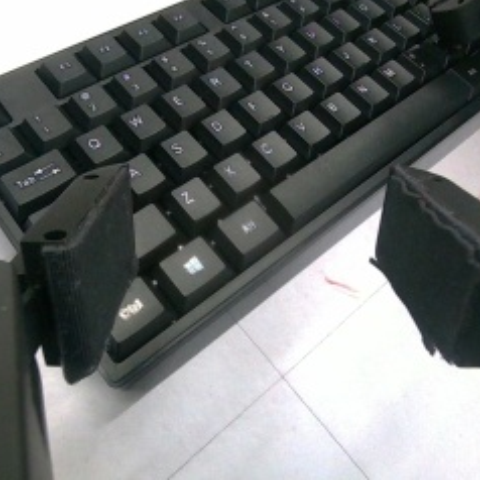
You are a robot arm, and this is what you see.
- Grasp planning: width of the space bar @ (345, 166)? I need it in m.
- 0.016 m
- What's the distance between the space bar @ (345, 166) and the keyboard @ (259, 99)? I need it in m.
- 0.044 m
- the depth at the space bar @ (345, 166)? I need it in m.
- 0.167 m
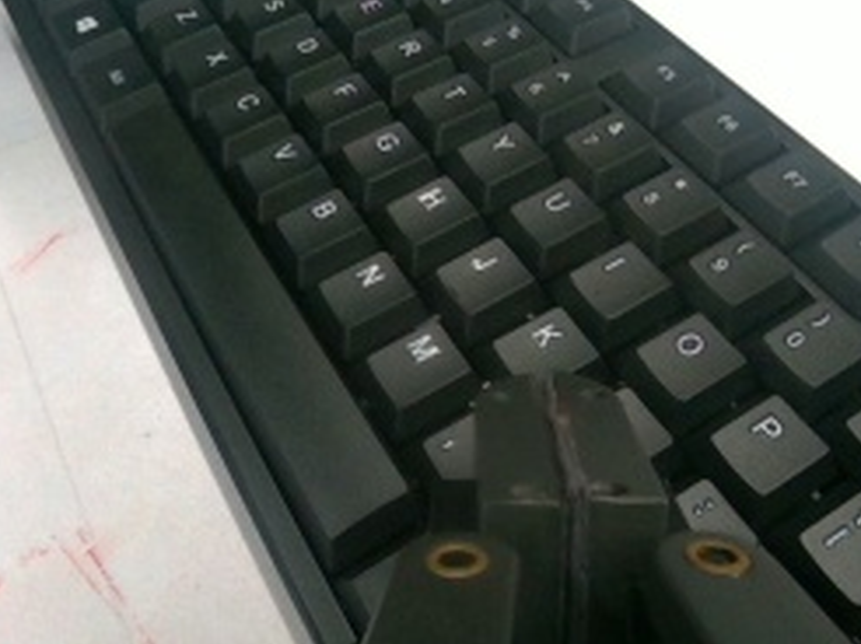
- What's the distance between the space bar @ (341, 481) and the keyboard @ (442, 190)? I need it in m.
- 0.061 m
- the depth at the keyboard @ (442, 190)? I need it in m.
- 0.146 m
